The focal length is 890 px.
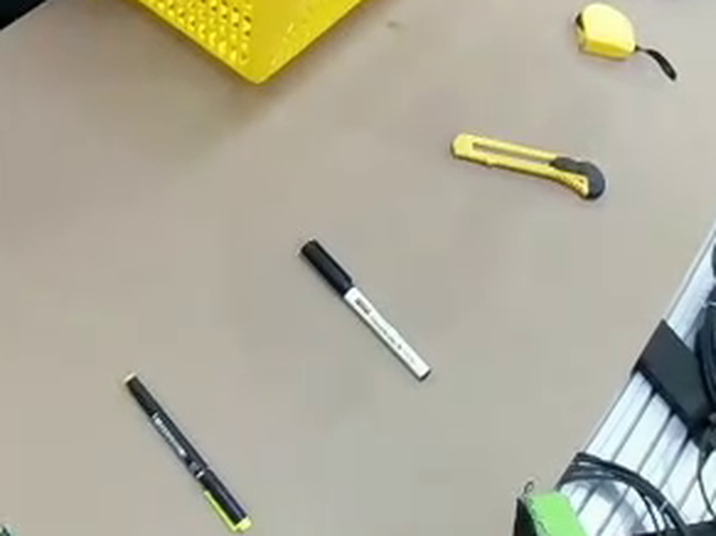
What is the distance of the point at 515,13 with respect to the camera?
2.901ft

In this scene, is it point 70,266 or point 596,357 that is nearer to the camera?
point 70,266

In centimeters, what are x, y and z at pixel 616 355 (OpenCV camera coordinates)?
(21.8, 7.2, 72.4)

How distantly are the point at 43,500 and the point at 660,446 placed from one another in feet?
1.986

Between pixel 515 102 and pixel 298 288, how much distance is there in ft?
0.977

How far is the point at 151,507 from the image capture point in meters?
0.574

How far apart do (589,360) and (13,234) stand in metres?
0.468

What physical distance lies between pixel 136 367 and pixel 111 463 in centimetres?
7.3

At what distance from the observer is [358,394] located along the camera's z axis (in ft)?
2.134

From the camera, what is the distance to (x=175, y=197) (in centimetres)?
68.7

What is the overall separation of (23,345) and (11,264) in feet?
0.220

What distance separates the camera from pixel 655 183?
0.825 m

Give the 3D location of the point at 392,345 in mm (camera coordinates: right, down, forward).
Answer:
(27, 58, 674)

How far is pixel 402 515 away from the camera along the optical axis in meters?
0.617

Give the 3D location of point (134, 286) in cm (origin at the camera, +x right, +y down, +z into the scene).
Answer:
(-16.5, 1.4, 64.4)

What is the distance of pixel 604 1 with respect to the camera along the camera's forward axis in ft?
3.060

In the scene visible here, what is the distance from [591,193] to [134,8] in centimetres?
44.5

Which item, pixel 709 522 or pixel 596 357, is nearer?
pixel 596 357

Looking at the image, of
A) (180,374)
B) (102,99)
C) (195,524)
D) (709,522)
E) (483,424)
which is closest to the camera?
(195,524)

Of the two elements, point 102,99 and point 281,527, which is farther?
point 102,99

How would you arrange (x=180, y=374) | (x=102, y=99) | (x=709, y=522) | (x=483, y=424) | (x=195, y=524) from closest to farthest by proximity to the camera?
(x=195, y=524) < (x=180, y=374) < (x=483, y=424) < (x=102, y=99) < (x=709, y=522)

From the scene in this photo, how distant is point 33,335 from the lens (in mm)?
607

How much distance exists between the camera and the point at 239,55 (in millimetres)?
713
